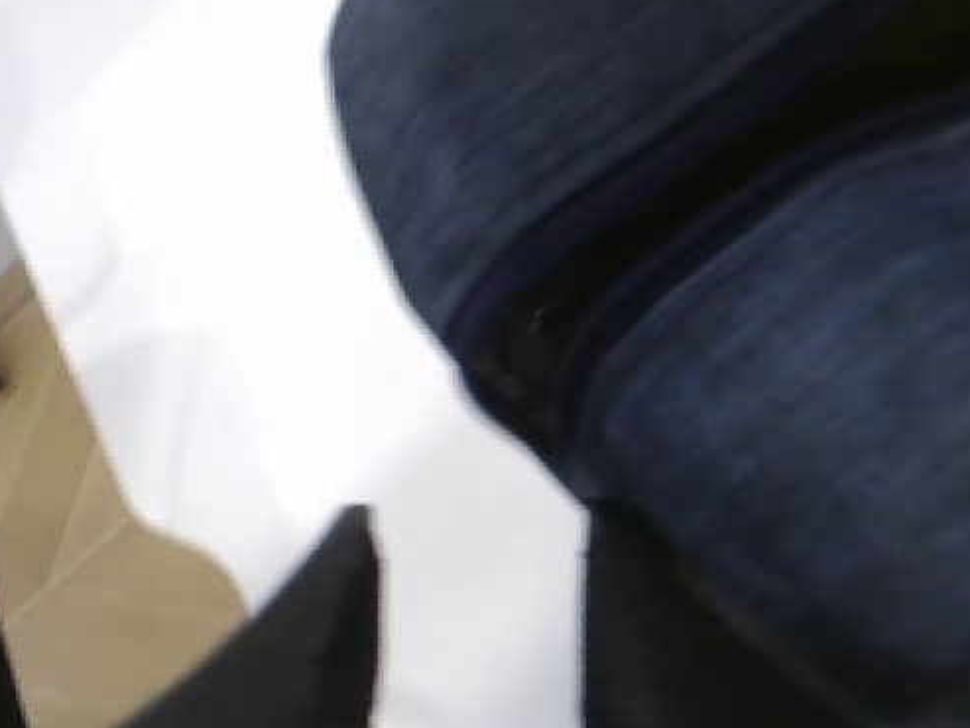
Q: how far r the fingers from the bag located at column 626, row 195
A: around 2.0 inches
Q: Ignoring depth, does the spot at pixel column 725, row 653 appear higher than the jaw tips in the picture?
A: no
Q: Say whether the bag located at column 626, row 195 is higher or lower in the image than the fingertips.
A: higher
